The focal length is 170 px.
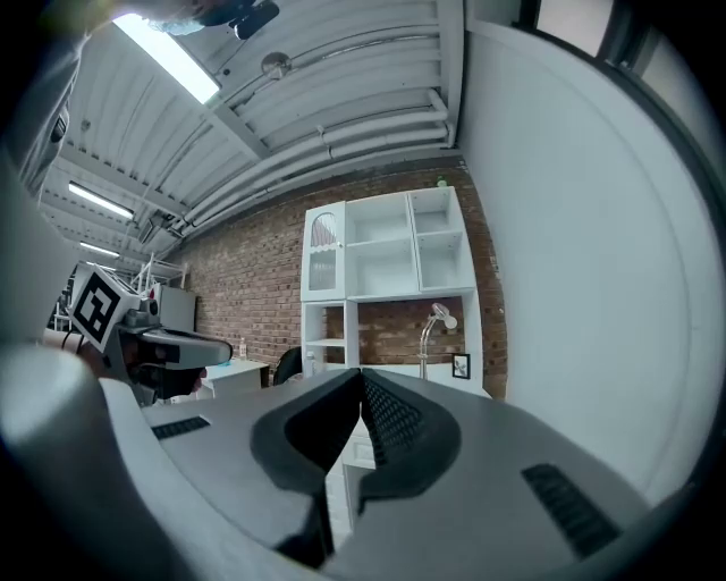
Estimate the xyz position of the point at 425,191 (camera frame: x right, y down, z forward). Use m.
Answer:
(0.372, -0.586, 0.917)

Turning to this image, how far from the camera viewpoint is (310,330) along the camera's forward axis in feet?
3.397

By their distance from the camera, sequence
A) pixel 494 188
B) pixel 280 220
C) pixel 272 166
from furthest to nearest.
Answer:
pixel 280 220, pixel 272 166, pixel 494 188

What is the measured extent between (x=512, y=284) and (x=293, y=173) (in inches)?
83.64

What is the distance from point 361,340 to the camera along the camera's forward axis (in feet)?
3.912

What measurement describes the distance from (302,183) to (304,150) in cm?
45.4

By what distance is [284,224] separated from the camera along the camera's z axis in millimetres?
1580

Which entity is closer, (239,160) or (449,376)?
(449,376)

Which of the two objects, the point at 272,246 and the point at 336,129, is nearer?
the point at 336,129

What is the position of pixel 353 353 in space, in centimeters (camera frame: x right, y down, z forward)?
(-6.3, 38.7, 98.3)

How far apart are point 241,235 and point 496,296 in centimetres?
259.9

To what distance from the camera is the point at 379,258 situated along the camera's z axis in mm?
1194

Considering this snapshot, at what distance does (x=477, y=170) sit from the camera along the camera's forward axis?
1.033 meters

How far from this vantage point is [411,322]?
1.127m

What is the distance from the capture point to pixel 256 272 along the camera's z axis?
1.572 m

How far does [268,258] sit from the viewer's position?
155.8 cm

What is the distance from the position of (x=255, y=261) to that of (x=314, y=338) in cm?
113.9
